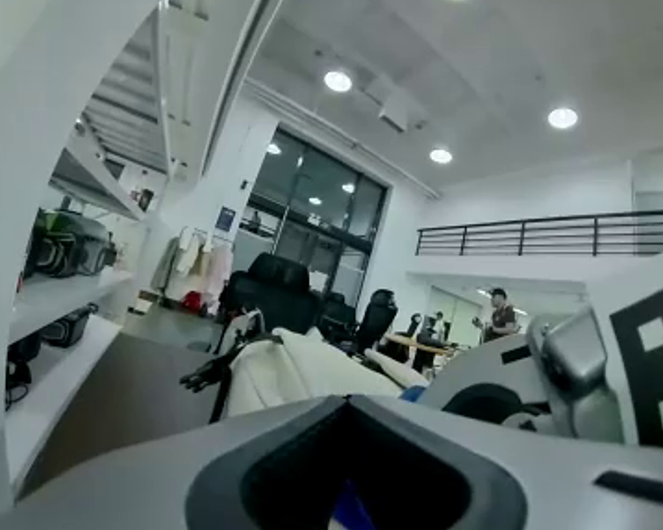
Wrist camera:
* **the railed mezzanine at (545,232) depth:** 474.3 centimeters
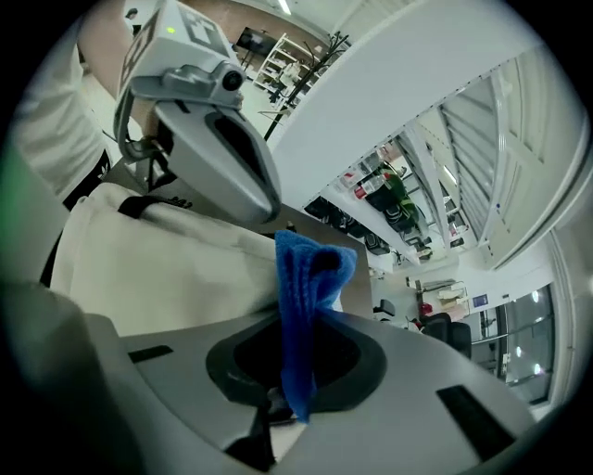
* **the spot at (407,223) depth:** 100.2 centimeters
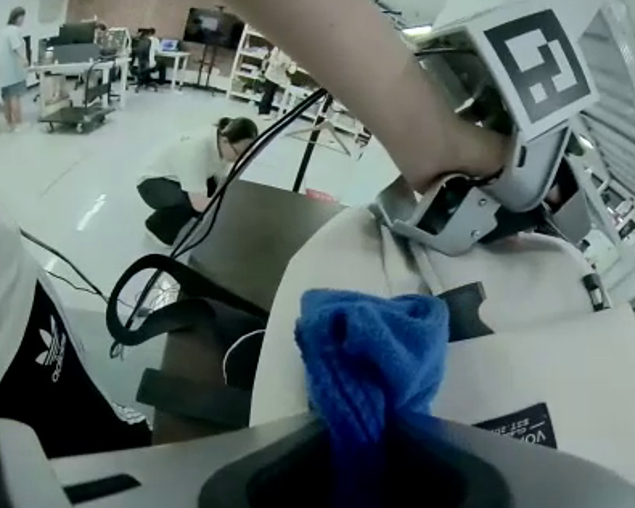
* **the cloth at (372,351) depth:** 8.3 centimeters
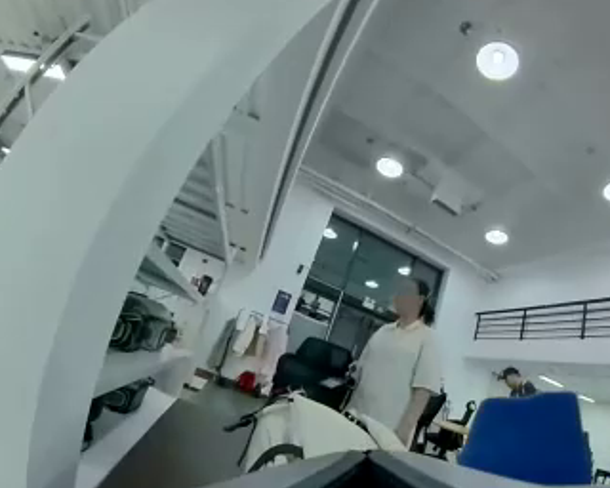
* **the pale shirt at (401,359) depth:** 132.6 centimeters
